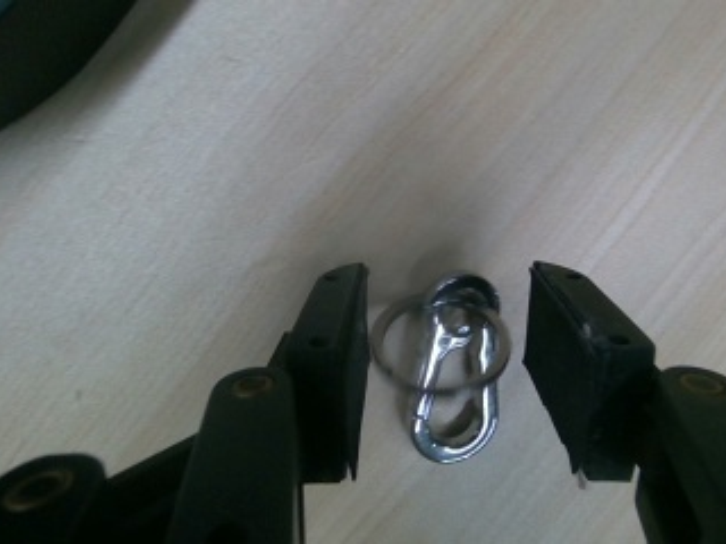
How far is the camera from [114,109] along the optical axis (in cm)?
10.1

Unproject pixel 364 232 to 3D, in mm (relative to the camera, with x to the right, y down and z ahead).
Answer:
(1, -9, 113)

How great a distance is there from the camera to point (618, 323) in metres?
0.07

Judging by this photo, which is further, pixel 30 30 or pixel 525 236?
pixel 525 236

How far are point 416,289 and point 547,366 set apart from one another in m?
0.03

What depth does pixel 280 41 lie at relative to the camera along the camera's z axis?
10.2cm

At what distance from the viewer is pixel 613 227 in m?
0.12

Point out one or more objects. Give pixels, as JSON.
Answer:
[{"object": "key ring", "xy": [448, 375]}]

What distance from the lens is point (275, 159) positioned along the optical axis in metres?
0.11

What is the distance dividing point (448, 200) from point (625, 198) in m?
0.05

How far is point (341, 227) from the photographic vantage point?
0.367ft

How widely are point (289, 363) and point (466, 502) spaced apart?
3.37 inches

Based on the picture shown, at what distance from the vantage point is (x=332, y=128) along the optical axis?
107mm

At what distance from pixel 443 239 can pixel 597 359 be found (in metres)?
0.05

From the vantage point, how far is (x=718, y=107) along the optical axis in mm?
118

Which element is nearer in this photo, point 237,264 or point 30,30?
point 30,30

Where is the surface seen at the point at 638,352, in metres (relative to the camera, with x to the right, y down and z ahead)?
(0.039, 0.011, 0.067)
